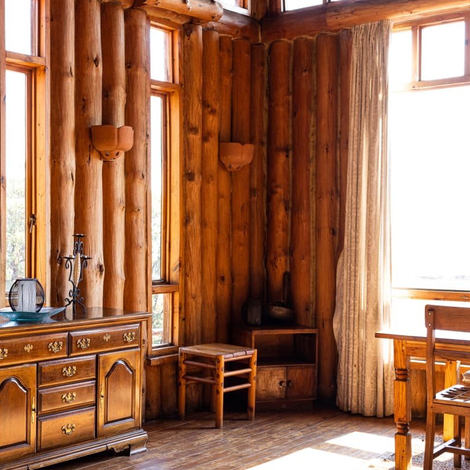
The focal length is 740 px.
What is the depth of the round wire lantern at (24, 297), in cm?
465.2
